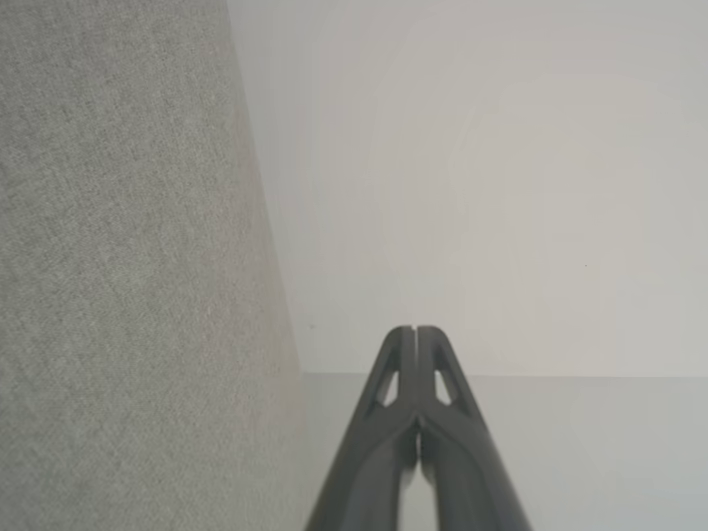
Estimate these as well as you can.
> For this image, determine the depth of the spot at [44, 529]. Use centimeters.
17.9 cm
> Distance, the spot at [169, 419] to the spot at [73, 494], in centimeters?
6.4 cm
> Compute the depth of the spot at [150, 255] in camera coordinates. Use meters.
0.238 m
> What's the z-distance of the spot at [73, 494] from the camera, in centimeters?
19.2 cm
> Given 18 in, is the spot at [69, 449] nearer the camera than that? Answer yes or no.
Yes
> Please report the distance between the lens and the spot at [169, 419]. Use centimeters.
25.3 cm
